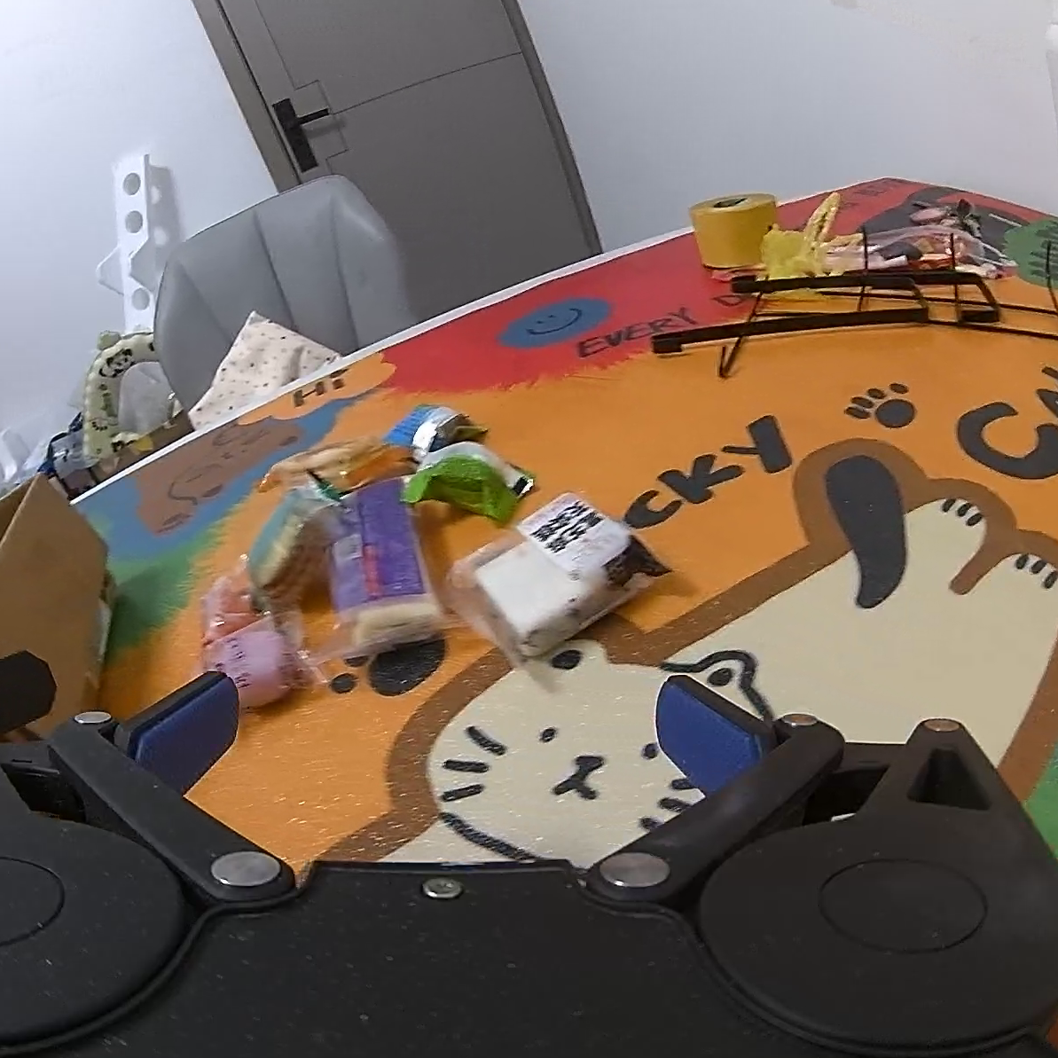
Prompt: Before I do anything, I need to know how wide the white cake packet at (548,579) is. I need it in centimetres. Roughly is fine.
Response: I'd put it at 7 centimetres.

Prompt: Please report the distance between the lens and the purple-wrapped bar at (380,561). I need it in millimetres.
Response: Estimated at 296 millimetres.

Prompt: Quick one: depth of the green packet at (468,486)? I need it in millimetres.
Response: Somewhere near 334 millimetres.

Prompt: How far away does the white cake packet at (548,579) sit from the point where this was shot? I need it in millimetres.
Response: Around 253 millimetres.

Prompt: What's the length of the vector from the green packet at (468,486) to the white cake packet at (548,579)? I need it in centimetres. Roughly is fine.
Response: About 9 centimetres, straight-line.

